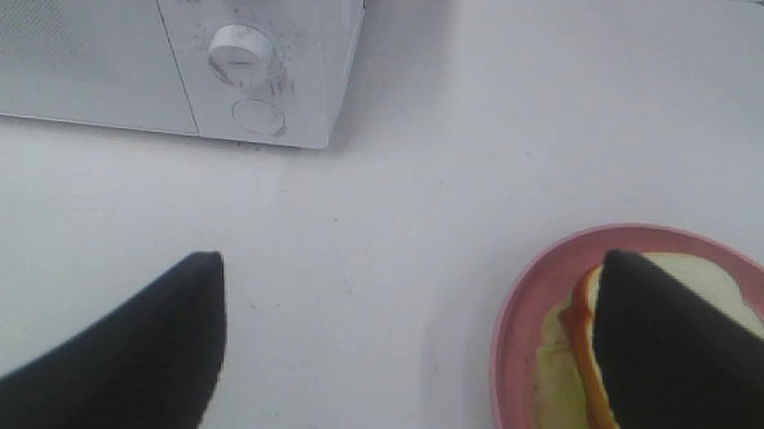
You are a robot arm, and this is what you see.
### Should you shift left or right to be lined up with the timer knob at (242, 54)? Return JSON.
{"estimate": "left"}

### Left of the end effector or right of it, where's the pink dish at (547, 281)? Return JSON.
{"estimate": "right"}

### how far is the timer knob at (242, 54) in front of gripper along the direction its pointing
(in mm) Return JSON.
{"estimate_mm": 263}

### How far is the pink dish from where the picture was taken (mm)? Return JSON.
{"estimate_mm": 392}

